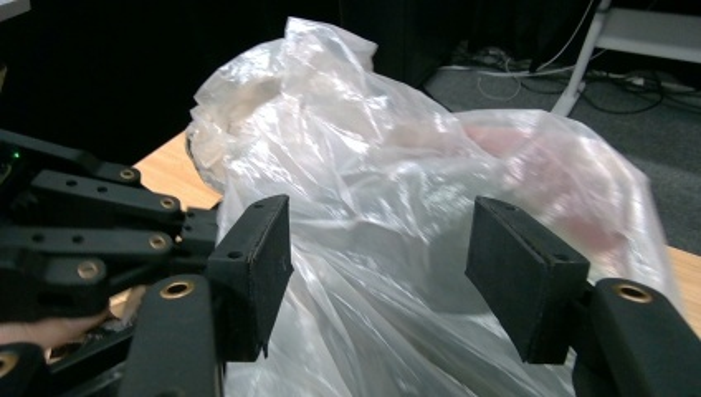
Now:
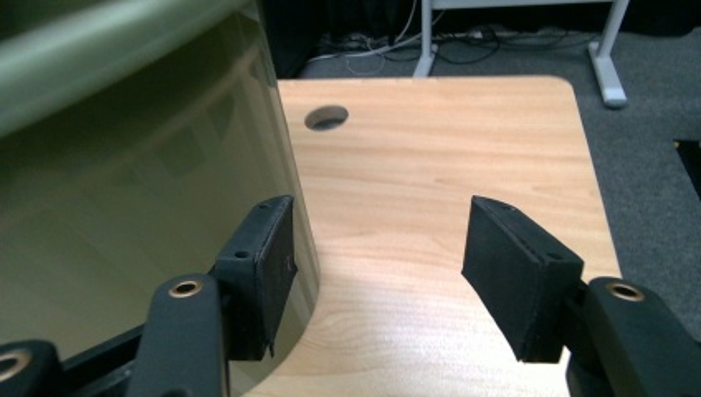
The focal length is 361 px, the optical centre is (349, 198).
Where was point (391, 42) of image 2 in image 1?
[533, 68]
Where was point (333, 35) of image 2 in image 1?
[470, 45]
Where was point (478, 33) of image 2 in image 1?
[640, 80]
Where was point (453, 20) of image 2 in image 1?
[612, 59]
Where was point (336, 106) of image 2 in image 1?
hidden
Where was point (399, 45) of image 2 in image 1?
[541, 74]
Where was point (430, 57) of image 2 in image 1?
[574, 96]
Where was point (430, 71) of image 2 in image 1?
[570, 113]
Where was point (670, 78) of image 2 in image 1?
out of view
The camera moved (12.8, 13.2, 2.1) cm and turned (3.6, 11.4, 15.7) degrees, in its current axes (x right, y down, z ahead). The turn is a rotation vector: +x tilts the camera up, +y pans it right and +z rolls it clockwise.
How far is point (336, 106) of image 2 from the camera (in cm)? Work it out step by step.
Match in image 1: hidden, so can't triangulate
Estimated depth ≈ 41.2 cm
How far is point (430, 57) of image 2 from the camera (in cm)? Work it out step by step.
Match in image 1: (574, 96)
Lens distortion: small
With the camera's turn undone = (574, 96) rotated by (-3.6, -11.4, -15.7) degrees = (454, 86)
Parallax in y = 86 − 57 = 29 px
Pixels from centre = 86 − 198 = -112 px
Depth = (focal length × move down − pixels from centre × move ahead) / parallax = (361 × 13.2 − (-112) × 2.1) / 29 = (4765.2 − (-235.2)) / 29 = 5000.4 / 29 = 172.4 cm
